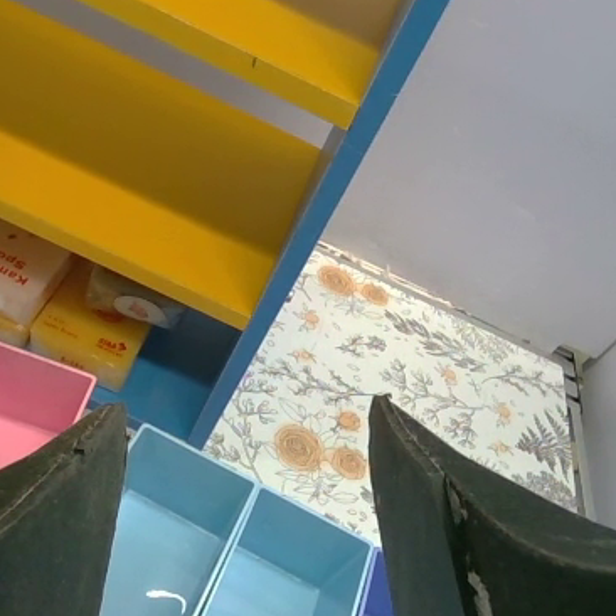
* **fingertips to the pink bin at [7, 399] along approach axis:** 15 centimeters
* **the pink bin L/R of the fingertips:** Left
